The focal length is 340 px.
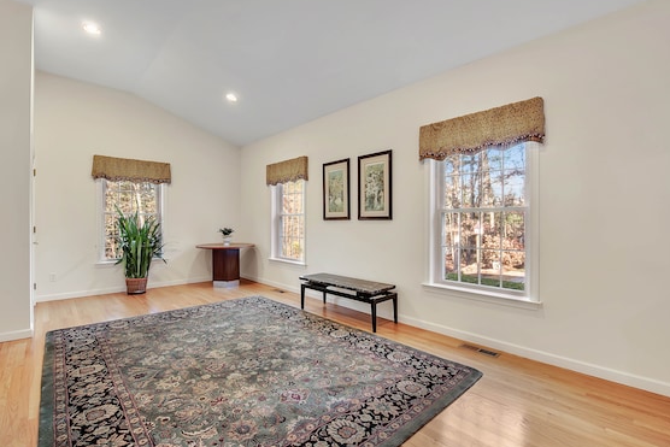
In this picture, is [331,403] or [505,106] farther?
[505,106]

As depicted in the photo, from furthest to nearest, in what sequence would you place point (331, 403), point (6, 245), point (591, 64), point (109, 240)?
point (109, 240)
point (6, 245)
point (591, 64)
point (331, 403)

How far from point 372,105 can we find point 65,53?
3977mm

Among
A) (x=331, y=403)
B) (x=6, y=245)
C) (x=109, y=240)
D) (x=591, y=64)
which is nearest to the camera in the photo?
(x=331, y=403)

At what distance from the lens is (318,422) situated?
6.40ft

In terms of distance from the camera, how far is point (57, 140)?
15.5ft

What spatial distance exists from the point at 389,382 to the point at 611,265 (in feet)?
6.01

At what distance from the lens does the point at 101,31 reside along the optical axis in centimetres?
365

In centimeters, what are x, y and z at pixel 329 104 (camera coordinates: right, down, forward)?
(-8, -159, 444)

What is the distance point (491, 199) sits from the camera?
10.6ft

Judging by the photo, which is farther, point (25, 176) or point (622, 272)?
point (25, 176)

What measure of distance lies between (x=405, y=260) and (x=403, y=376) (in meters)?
1.49

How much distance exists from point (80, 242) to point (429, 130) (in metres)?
5.22

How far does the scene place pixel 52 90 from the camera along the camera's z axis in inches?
183

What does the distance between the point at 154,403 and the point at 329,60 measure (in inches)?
136

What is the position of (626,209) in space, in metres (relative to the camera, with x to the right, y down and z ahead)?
(2.07, -0.11, 2.50)

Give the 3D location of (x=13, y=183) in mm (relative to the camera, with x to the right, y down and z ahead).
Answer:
(-3138, -389, 3108)

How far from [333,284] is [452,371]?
1.66 m

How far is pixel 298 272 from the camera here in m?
5.33

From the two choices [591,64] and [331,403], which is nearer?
[331,403]

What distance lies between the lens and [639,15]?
2443 millimetres

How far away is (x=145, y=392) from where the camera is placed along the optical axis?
2.23 metres

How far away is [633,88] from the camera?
247 cm
